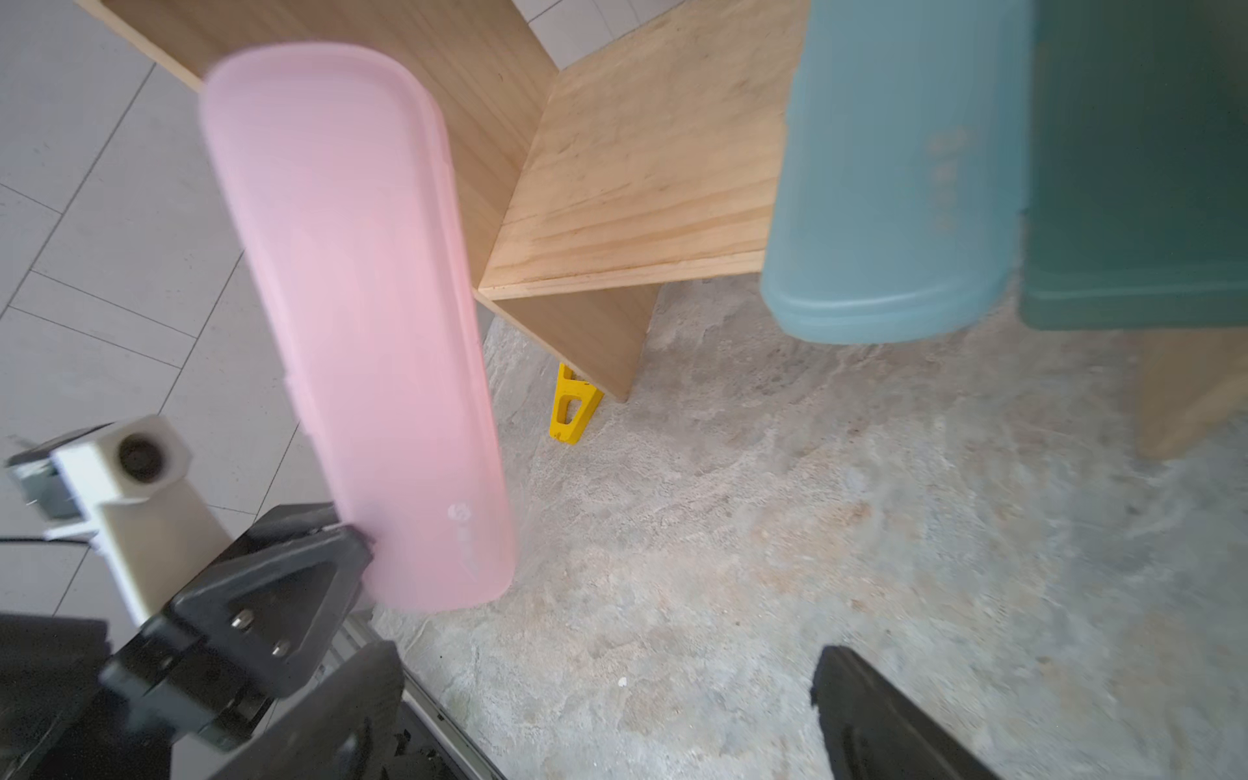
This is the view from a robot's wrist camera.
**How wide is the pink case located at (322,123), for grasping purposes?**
About 8.0cm across.

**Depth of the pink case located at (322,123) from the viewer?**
Approximately 14.4cm.

